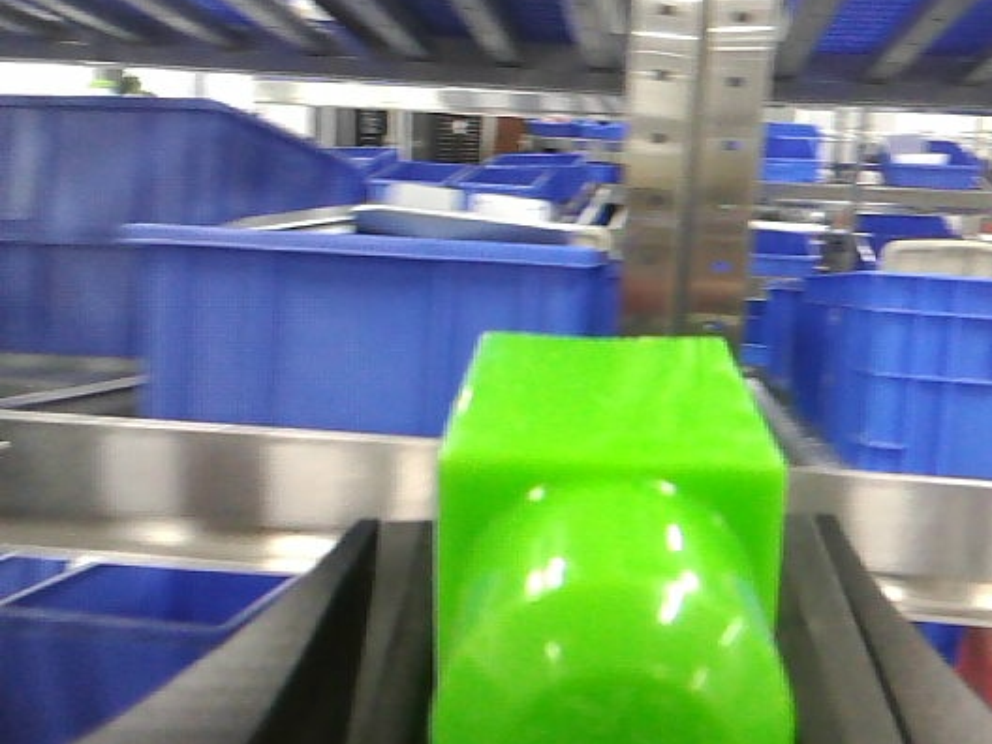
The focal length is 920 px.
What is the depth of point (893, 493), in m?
0.607
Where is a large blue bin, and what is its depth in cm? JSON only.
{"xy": [89, 166], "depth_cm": 94.7}
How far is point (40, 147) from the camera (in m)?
0.951
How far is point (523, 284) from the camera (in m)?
0.700
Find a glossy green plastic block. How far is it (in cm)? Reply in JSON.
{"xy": [611, 476], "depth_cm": 8.6}
